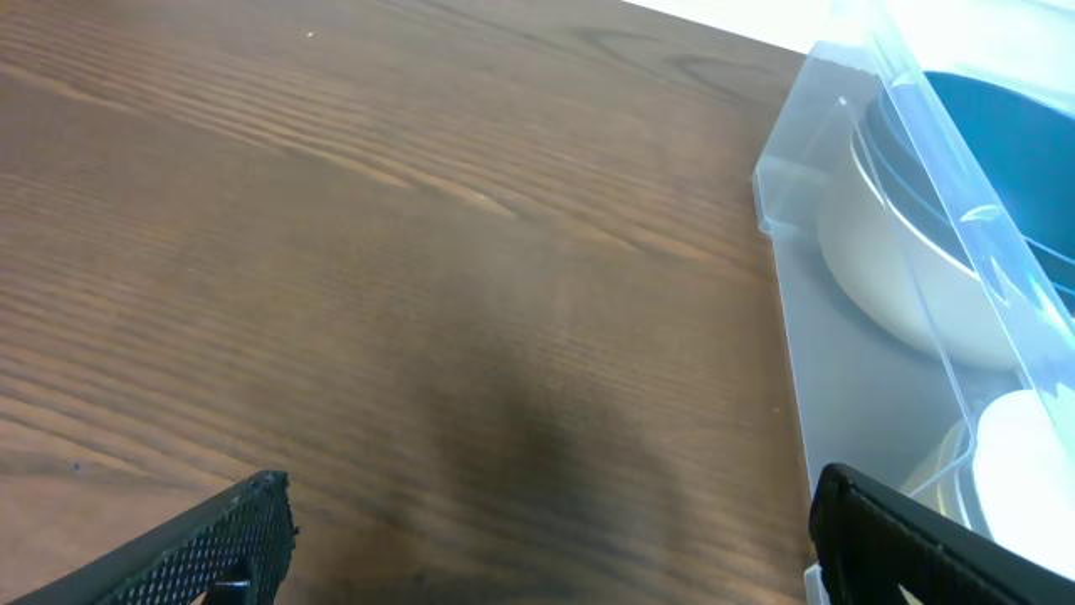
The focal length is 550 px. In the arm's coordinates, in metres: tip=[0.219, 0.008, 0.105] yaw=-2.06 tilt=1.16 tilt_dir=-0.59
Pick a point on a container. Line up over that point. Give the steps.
Container: pixel (807, 336)
Where the gripper would land: below the image
Offset right in the image ≈ 0.174 m
Offset up in the image ≈ 0.140 m
Image right, in the arm's axes = (cos(yaw), sin(yaw)) = (cos(-2.06), sin(-2.06)) = (-0.470, -0.883)
Image up, in the arm's axes = (-sin(yaw), cos(yaw)) = (0.883, -0.470)
Move = offset right × image right + offset up × image up = 0.174 × (-0.470, -0.883) + 0.140 × (0.883, -0.470) = (0.042, -0.219) m
New position = tip + move = (0.219, 0.008) + (0.042, -0.219) = (0.261, -0.211) m
Distance to move = √(0.042² + (-0.219)²) = 0.223 m
Lined up already (within 0.02 m)? 0.223 ≥ 0.02, so no
